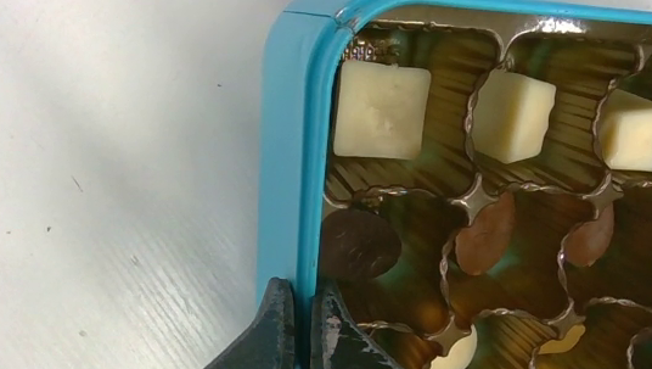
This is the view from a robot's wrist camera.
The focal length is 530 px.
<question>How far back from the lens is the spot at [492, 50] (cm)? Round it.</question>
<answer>15 centimeters</answer>
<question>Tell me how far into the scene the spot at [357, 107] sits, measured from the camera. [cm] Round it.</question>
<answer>15 centimeters</answer>
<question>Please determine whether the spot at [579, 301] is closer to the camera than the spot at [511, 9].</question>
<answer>No</answer>
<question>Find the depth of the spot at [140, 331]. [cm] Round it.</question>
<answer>25 centimeters</answer>
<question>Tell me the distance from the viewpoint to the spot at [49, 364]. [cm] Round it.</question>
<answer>24 centimeters</answer>
